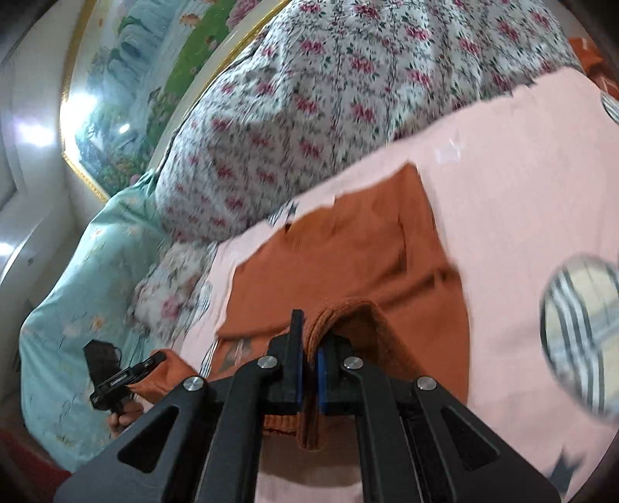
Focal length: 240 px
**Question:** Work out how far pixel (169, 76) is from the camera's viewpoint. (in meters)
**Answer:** Maybe 0.590 m.

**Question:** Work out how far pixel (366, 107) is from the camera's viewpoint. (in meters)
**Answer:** Maybe 0.405 m.

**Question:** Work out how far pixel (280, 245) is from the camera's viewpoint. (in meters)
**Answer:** Maybe 0.508 m.

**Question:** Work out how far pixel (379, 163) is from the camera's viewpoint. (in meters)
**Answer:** Maybe 0.432 m.

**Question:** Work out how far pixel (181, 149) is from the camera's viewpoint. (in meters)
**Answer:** Maybe 0.591 m.

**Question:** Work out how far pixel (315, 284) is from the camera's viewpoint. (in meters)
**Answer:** Maybe 0.379 m.

